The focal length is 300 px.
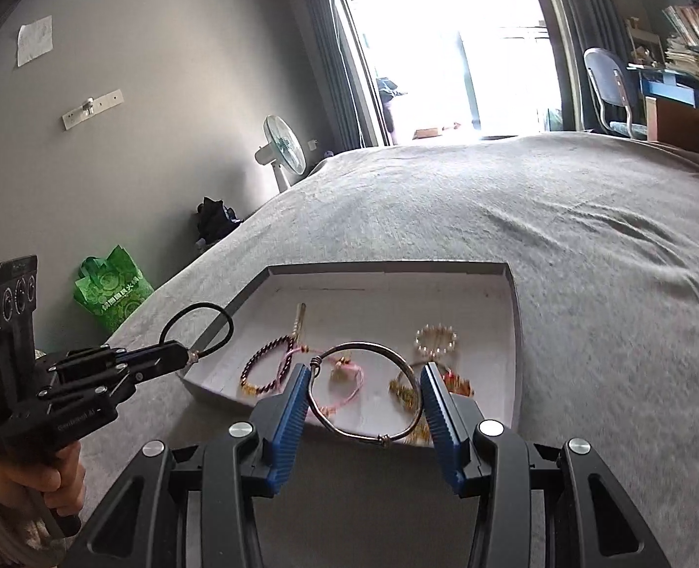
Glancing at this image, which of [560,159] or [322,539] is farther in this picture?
[560,159]

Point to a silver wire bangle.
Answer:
[367, 394]

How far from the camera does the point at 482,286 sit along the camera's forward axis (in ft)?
0.935

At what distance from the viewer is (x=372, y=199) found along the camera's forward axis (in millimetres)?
593

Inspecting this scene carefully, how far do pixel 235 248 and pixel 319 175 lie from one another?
44.1 centimetres

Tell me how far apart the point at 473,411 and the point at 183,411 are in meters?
0.285

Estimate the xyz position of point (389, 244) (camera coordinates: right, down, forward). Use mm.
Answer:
(56, -56, 426)

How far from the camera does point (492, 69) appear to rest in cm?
182.3

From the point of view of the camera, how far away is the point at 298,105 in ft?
6.827

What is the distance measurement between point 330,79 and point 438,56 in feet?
3.329

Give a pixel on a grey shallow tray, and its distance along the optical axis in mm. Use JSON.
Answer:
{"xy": [517, 320], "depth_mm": 208}

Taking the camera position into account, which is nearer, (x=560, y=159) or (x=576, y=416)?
(x=576, y=416)

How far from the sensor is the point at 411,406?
21.0 centimetres

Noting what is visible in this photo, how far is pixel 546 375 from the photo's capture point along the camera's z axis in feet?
0.631

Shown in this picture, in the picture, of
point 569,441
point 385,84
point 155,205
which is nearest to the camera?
point 569,441

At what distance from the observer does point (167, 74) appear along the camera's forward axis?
114.2 centimetres

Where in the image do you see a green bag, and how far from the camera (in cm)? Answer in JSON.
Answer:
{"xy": [113, 291], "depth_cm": 100.7}

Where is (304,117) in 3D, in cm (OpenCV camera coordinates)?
(-37.4, -135.0, 217.2)

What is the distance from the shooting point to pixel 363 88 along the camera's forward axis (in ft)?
7.082

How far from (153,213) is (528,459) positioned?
1651 mm
